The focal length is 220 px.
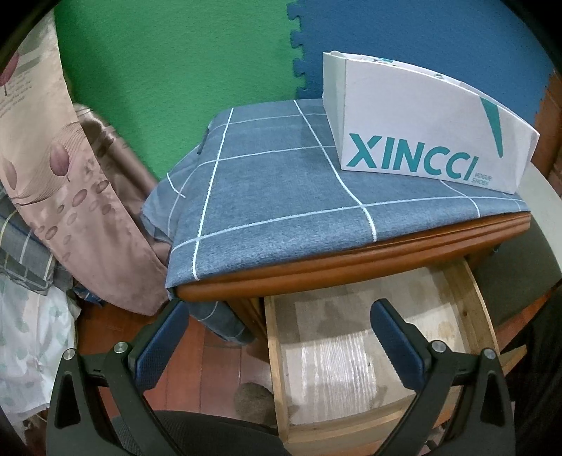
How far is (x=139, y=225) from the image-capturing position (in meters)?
0.481

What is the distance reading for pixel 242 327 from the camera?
1.099ft

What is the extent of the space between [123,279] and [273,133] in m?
0.539

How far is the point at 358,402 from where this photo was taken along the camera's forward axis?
246 mm

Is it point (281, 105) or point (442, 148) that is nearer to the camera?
point (442, 148)

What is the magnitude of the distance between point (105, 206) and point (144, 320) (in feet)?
1.492

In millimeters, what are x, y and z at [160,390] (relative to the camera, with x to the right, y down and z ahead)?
(-376, 480, 480)

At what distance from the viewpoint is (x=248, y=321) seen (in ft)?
1.028

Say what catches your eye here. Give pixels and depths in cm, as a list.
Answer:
- white XINCCI shoe box (422, 130): 15.8 cm
- drawer (278, 368): 24.0 cm
- blue checked cloth (281, 182): 20.4 cm

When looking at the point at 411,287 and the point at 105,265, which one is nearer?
the point at 411,287

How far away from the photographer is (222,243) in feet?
0.507

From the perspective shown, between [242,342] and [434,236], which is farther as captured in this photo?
[242,342]

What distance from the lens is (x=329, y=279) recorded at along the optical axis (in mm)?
160

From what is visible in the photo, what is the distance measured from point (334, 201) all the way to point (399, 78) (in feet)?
0.421

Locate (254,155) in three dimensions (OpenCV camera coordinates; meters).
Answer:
(-0.031, -0.100, 0.246)

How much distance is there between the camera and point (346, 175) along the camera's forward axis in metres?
0.206

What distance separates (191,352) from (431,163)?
72.4 cm

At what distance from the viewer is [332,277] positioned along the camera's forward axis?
15.8cm
